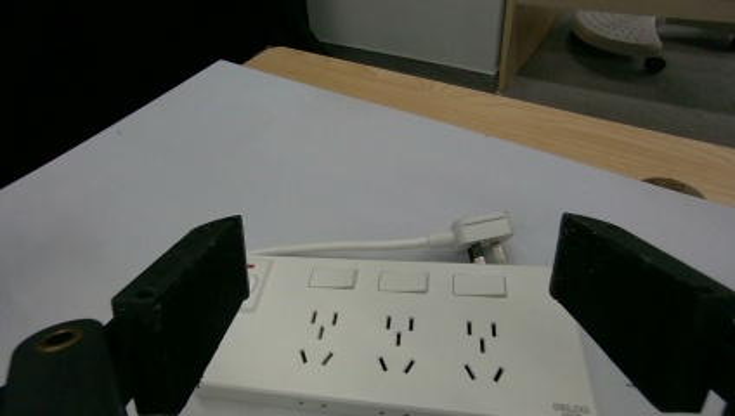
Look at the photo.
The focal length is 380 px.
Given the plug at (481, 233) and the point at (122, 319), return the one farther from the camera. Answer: plug at (481, 233)
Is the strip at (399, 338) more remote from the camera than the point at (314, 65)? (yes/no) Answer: no
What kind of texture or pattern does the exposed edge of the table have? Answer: Light wood grain
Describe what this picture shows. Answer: A white power strip with its cable and plug lies on a white-covered wooden table, between the two black fingers of a gripper.
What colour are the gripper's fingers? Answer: The gripper's fingers are black.
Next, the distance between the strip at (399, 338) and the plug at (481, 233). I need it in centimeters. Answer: 8.2
